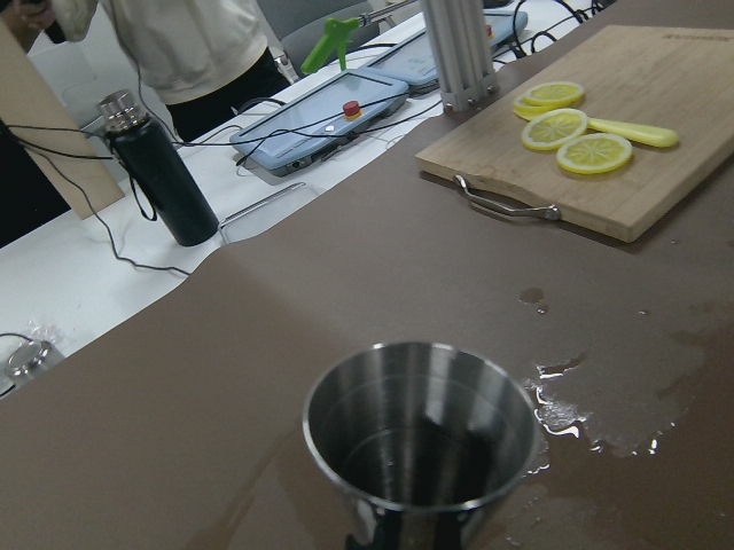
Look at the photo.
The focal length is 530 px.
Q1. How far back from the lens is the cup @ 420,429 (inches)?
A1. Close to 7.3 in.

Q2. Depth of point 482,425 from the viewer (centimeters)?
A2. Roughly 17.5 cm from the viewpoint.

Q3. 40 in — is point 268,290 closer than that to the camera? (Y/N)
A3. Y.

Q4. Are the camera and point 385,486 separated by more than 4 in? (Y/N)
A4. Y.

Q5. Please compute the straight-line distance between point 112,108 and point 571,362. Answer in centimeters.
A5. ~63.4 cm

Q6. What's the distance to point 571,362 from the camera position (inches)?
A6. The camera is 12.8 in from point 571,362.

